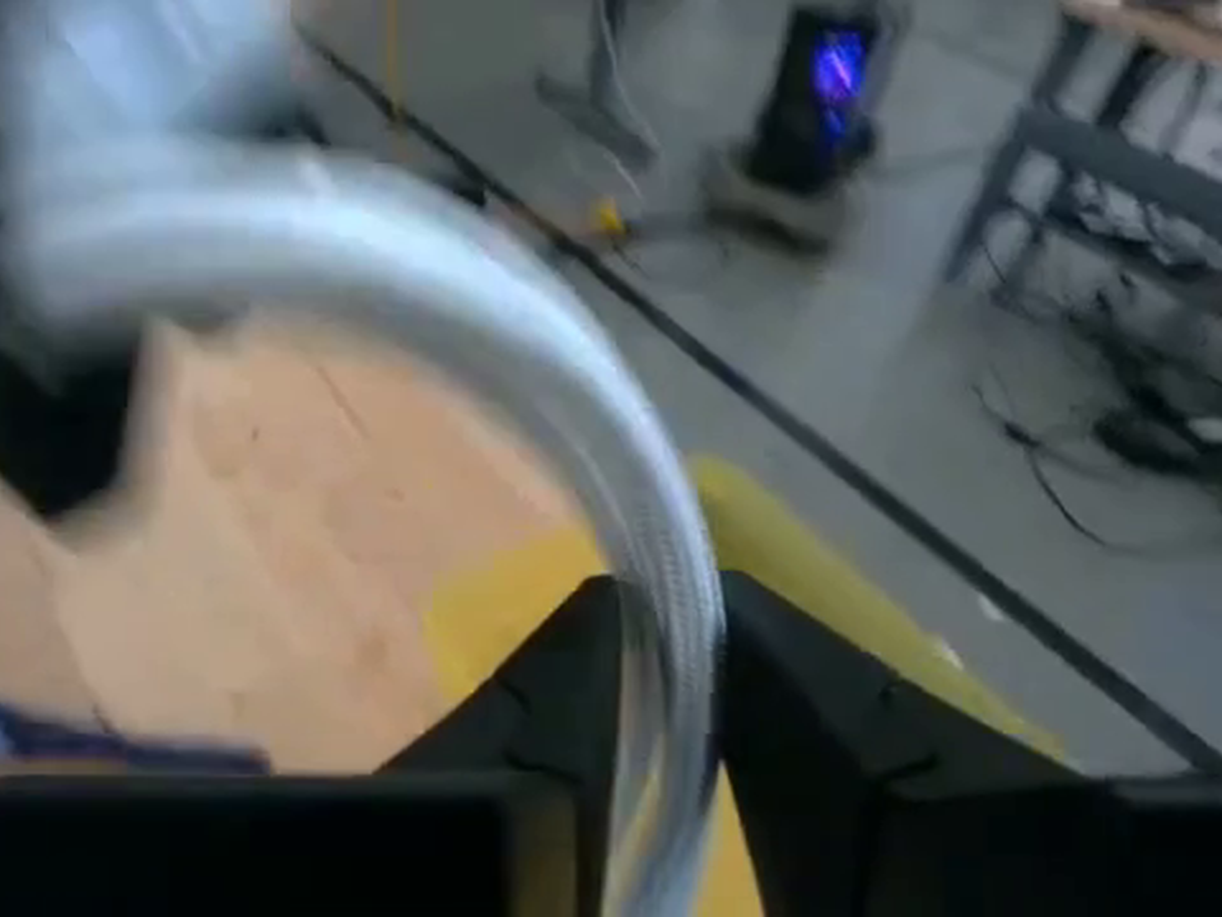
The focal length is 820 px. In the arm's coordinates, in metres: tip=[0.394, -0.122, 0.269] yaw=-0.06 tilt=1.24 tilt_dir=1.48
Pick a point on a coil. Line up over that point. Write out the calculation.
Coil: pixel (658, 612)
Spot straight below the gripper: (658, 602)
Error right in the image ≈ -0.002 m
Error up in the image ≈ -0.010 m
Image right, in the arm's axes = (cos(yaw), sin(yaw)) = (cos(-0.06), sin(-0.06)) = (0.998, -0.060)
Image up, in the arm's axes = (-sin(yaw), cos(yaw)) = (0.060, 0.998)
Move = error right × image right + error up × image up = -0.002 × (0.998, -0.060) + (-0.010) × (0.060, 0.998) = (-0.003, -0.010) m
New position = tip + move = (0.394, -0.122) + (-0.003, -0.010) = (0.391, -0.132) m
Distance to move = √((-0.003)² + (-0.010)²) = 0.010 m
Lined up already (within 0.02 m)? 0.010 < 0.02, so yes
